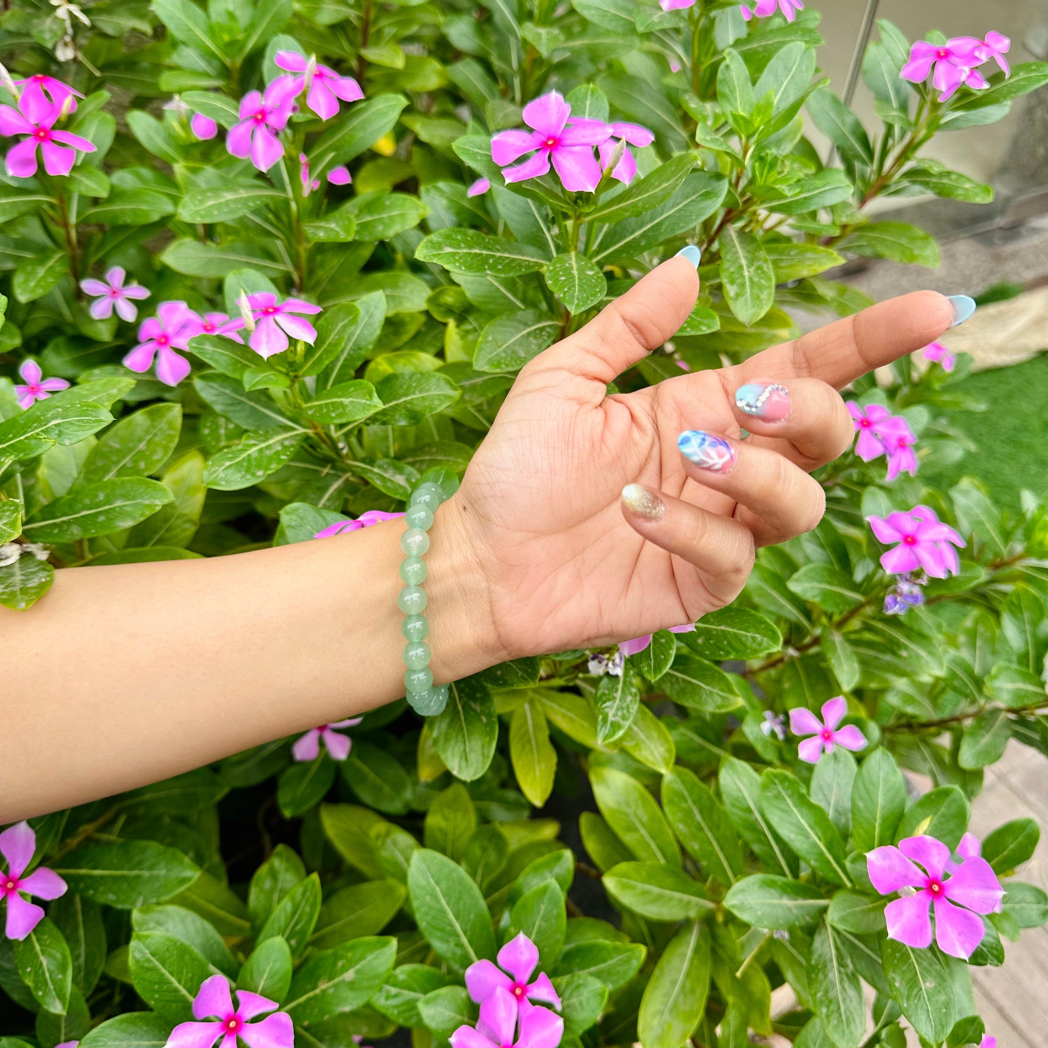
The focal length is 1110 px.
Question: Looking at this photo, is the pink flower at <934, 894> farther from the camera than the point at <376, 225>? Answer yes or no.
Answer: No

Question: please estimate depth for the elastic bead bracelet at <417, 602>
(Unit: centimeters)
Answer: 32.8

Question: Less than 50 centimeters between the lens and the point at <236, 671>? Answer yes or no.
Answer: Yes

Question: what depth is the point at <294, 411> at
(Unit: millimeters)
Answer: 360

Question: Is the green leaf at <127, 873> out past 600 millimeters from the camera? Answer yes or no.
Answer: No

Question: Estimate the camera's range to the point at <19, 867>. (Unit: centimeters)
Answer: 33.5

